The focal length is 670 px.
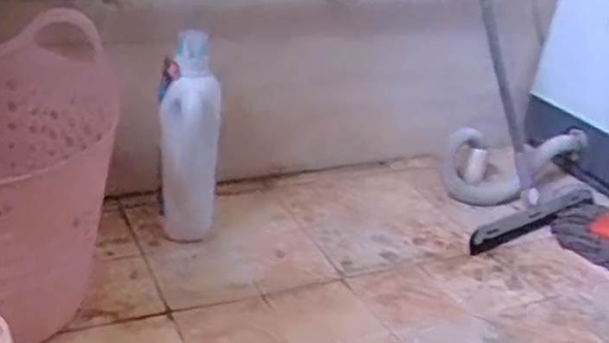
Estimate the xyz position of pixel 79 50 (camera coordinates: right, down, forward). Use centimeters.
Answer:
(-32.1, -17.2, 93.5)

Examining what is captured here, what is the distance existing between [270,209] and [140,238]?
255mm

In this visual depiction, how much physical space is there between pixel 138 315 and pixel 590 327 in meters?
0.680

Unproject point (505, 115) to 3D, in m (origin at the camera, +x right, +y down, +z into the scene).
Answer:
(0.414, -0.114, 1.456)

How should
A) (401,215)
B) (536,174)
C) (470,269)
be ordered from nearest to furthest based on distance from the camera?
(470,269) < (401,215) < (536,174)

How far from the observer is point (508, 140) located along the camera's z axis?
1.533 metres

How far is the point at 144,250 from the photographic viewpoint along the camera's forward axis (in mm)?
1098

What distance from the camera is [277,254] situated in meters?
1.140

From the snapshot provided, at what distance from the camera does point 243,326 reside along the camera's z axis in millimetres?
971

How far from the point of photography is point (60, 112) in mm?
982

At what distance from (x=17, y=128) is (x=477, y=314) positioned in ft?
2.518

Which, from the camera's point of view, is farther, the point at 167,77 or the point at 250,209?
the point at 250,209

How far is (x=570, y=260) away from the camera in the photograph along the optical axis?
1222 mm

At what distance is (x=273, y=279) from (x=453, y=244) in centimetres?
35.3

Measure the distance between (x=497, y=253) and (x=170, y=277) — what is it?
1.896 ft

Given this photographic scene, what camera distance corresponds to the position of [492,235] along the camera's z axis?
1.237 m

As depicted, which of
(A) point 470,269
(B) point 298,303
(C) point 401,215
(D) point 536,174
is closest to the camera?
(B) point 298,303

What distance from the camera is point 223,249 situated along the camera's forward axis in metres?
1.110

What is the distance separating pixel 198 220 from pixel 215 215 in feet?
0.136

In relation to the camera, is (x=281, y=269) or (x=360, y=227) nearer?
(x=281, y=269)

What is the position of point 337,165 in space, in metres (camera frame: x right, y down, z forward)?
(0.068, -0.012, 1.432)

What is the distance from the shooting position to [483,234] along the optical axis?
123.1cm

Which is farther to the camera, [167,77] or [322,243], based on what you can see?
[322,243]
